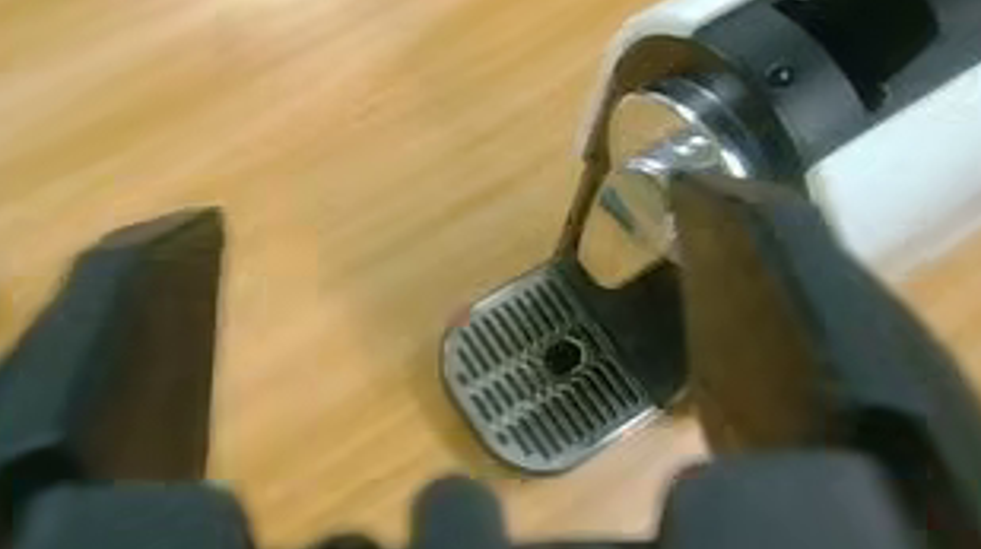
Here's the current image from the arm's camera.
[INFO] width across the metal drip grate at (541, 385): 6.9 cm
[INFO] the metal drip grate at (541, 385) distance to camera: 41.2 cm
